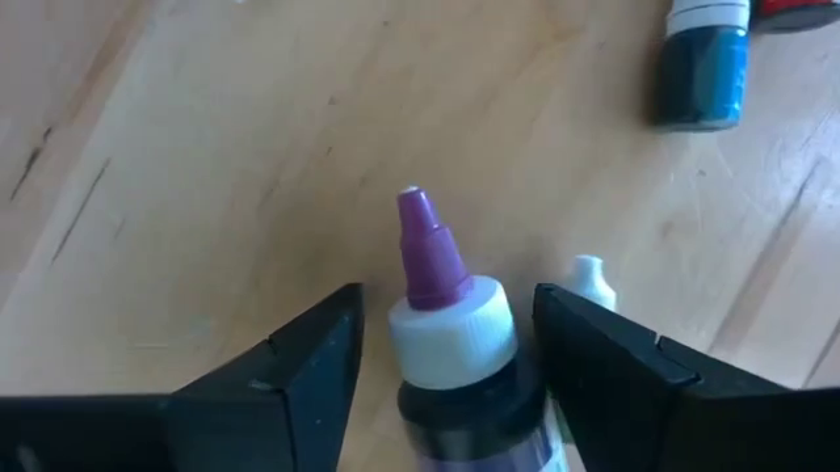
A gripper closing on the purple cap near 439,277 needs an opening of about 0.01 meters.
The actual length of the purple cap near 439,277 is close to 0.02 meters.
